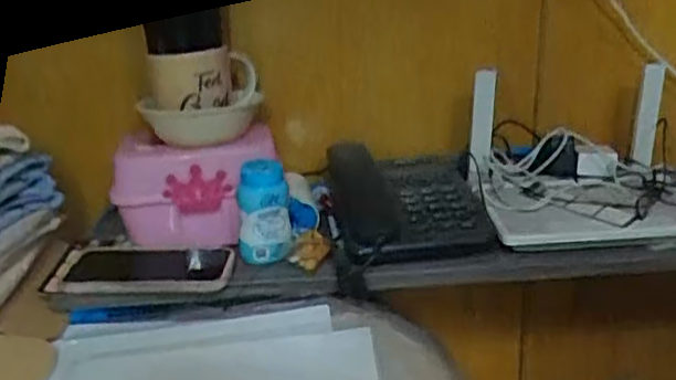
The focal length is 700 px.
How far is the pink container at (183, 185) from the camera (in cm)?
73.0
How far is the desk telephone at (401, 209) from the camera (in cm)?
74.5
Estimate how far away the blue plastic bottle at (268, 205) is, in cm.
69.4
